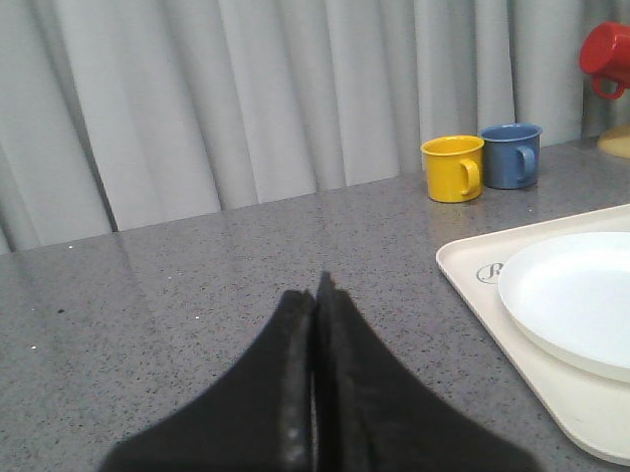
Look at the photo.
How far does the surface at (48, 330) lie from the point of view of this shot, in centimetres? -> 50.9 centimetres
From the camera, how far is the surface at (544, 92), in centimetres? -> 73.3 centimetres
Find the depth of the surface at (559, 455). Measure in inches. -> 11.3 inches
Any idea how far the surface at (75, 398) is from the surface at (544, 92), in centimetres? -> 71.5 centimetres
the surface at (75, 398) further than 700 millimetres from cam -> Nope
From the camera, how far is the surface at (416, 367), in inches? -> 14.6 inches
